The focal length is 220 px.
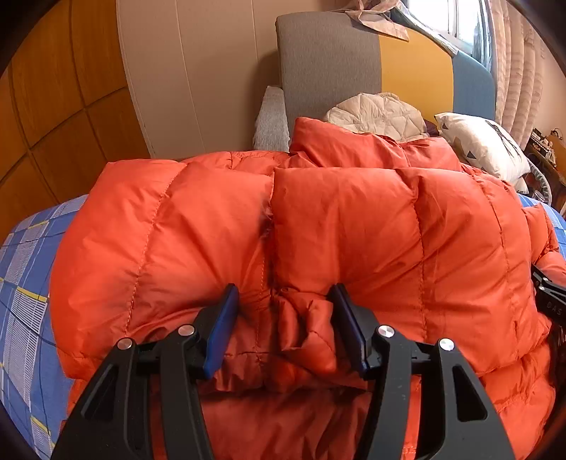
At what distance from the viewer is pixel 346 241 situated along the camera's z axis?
109 millimetres

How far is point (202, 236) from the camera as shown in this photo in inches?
4.45

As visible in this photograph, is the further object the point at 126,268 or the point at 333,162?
the point at 333,162

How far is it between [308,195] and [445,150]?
0.769ft

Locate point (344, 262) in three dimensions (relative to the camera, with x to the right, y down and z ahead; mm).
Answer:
(33, 13, 109)

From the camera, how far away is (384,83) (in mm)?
605

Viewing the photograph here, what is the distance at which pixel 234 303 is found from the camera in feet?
0.334

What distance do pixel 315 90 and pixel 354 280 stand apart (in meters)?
0.772

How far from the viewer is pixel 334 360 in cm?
8.2

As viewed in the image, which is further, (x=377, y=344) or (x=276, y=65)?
(x=276, y=65)

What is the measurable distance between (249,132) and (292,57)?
0.589 meters

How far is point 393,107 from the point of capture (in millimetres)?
530

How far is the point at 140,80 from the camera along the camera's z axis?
0.814 m

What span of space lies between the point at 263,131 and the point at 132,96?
3.894 feet

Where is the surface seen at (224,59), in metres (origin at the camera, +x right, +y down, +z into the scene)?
(-0.288, -0.883, 0.794)

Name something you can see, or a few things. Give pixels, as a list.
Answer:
- blue plaid bedsheet [25, 283]

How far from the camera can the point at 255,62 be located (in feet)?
2.664

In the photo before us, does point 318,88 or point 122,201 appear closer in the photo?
point 122,201
